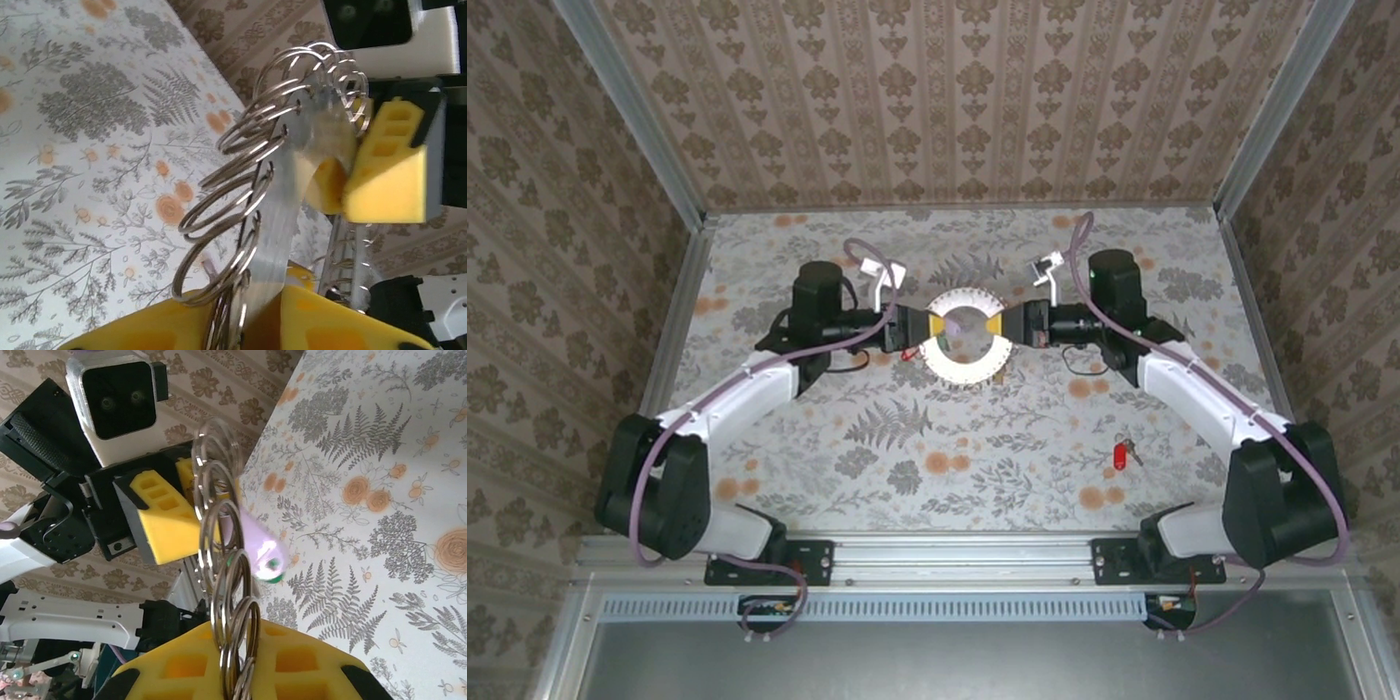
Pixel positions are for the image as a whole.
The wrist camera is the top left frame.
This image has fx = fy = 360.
How far is pixel column 318, row 261 from pixel column 175, row 62, in millimeters? Just the number. 408
If I'm looking through this camera, how far away is pixel column 383, row 26, in millimeters? Just the number. 175
Where along the depth axis is pixel column 400, row 70, counting from the camera, in millimeters? Just the number. 194
Compute the depth of pixel column 337, row 191 in camera coordinates. [millimeters] Just the number. 146
How far is pixel column 197, row 308 from me, looking through this camera, in millimeters? Just the number. 78
Quick one: pixel column 368, row 205 or pixel column 318, row 261, which is farther out from the camera? pixel column 318, row 261
Find out if pixel column 175, row 62 is farther than 1500 millimetres from the camera
Yes or no? no
Taking depth into account, what's the distance between pixel column 400, row 70 and pixel column 368, row 205, in millimeters? Just the number. 93
